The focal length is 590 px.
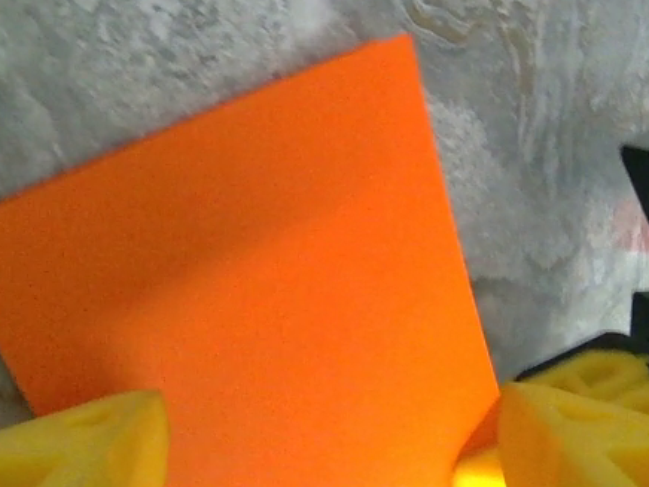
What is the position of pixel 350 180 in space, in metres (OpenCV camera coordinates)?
(0.006, -0.014, 0.130)

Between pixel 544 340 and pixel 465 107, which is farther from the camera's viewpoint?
pixel 544 340

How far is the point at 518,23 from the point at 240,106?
4.46 inches

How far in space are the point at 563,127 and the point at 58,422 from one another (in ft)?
0.640

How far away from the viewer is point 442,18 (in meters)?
0.152

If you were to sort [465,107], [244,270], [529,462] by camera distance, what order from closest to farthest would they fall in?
1. [529,462]
2. [244,270]
3. [465,107]

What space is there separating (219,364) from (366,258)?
0.042 meters

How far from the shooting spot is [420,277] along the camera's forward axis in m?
0.150

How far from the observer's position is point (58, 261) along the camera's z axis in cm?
9.1

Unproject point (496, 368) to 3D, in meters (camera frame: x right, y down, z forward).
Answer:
(0.059, 0.043, 0.204)

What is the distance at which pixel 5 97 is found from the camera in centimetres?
8.2

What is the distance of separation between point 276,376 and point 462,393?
2.47 inches

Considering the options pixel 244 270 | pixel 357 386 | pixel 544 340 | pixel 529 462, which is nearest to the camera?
pixel 529 462

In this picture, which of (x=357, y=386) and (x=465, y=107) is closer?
(x=357, y=386)

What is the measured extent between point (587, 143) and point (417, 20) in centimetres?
12.0

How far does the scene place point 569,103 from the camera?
214 mm

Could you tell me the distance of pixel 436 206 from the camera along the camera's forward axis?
150mm

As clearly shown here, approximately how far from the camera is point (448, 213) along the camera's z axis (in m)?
0.153

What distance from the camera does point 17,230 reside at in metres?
0.086

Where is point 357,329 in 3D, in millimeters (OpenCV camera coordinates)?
(8, 20, 139)

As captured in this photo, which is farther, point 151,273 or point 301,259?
point 301,259

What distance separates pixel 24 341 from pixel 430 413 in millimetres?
106

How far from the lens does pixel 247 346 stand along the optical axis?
0.394 ft
